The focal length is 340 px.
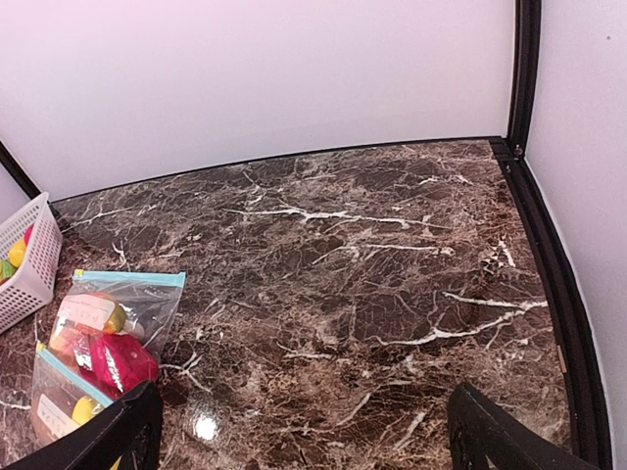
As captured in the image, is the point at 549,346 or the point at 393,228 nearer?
the point at 549,346

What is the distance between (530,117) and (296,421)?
0.540 meters

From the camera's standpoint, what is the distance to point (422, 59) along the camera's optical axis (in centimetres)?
43.1

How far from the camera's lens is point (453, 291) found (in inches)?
12.84

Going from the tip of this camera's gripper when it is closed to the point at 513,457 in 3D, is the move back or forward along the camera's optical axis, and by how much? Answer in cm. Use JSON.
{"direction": "back", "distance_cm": 3.8}

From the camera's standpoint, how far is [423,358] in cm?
29.0

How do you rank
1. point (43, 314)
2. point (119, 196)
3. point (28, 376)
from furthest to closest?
point (119, 196)
point (43, 314)
point (28, 376)

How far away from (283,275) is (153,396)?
1.013ft

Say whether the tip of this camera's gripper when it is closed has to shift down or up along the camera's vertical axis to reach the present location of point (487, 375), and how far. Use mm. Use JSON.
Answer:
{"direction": "down", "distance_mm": 77}

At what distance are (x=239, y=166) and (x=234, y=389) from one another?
0.388 meters

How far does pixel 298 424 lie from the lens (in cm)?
27.8

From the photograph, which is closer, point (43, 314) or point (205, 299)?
point (205, 299)

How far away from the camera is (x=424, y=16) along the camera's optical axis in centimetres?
38.0

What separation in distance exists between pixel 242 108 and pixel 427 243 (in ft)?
1.231

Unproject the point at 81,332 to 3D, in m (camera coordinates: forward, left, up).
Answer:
(0.301, 0.243, -0.106)

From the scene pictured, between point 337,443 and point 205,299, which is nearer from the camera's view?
point 337,443

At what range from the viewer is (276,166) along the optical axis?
1.801ft

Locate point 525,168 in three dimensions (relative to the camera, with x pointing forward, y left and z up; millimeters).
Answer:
(442, -348, 105)

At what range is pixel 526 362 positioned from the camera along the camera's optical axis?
0.831 feet

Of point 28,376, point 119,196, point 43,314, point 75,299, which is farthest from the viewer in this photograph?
point 119,196

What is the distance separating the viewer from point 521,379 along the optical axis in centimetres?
24.6

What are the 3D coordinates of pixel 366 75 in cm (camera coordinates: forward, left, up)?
(46.7, -9.5, 24.4)

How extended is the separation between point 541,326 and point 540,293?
3.9 centimetres

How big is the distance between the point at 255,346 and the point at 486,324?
0.241 metres

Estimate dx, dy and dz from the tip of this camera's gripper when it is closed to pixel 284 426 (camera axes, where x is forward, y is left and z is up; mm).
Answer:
(186, 19, -127)

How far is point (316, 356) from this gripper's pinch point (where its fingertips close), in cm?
23.7

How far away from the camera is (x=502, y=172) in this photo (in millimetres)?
417
